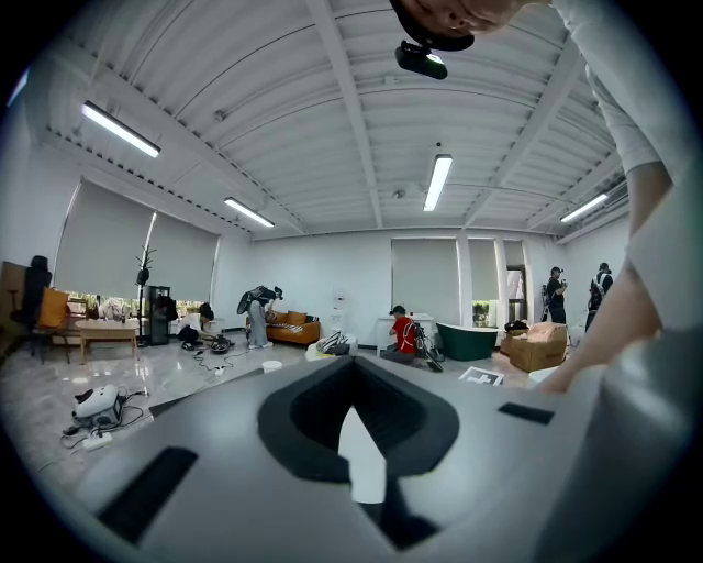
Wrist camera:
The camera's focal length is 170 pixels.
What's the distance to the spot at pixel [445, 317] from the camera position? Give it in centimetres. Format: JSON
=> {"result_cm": 315.2}
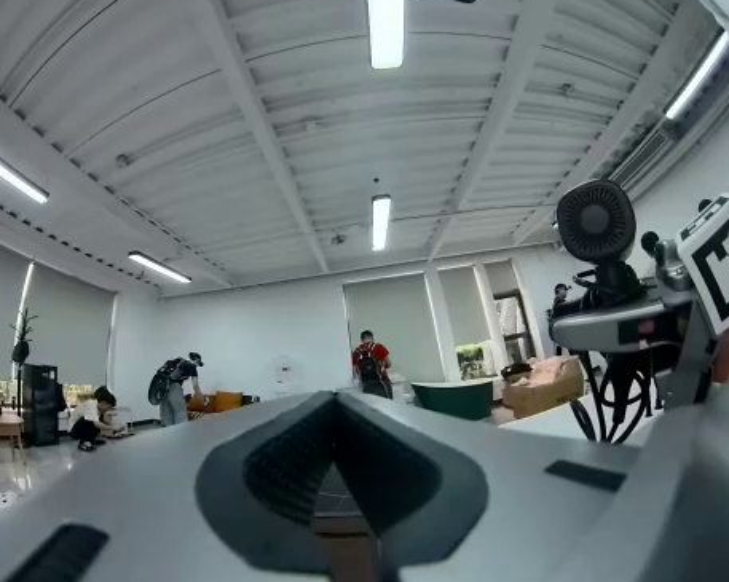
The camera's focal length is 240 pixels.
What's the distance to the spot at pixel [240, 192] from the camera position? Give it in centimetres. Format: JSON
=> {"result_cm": 209.1}
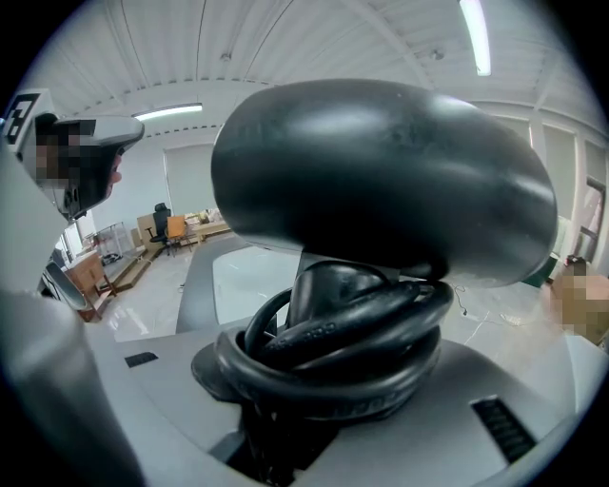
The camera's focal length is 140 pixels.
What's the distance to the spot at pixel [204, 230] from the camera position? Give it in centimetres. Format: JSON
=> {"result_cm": 260.2}
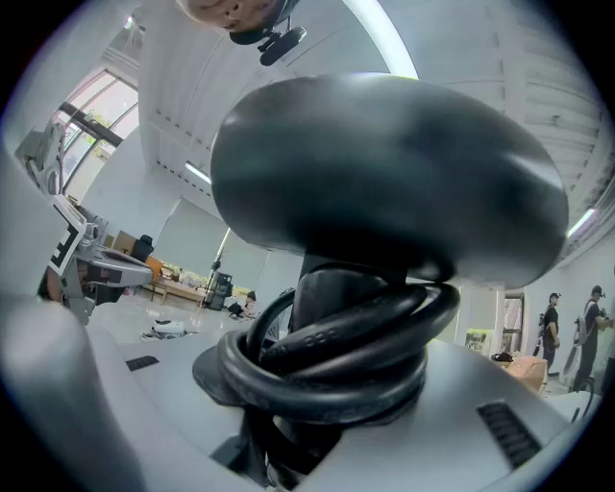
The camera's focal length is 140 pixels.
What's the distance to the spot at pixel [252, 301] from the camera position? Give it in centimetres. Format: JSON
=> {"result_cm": 408.1}
